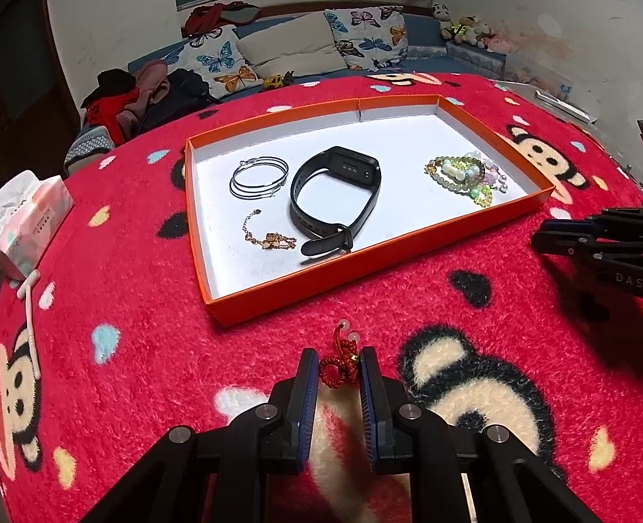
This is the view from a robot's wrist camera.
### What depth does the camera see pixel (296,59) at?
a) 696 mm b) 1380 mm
b) 1380 mm

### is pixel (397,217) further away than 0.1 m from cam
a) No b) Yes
b) Yes

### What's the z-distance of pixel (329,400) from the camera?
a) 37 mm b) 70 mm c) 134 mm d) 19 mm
c) 134 mm

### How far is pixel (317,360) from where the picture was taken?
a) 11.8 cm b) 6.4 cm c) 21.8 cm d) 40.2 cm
a) 11.8 cm

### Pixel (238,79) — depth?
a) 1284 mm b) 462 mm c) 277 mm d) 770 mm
a) 1284 mm

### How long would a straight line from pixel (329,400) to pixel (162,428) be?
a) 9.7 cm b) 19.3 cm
a) 9.7 cm

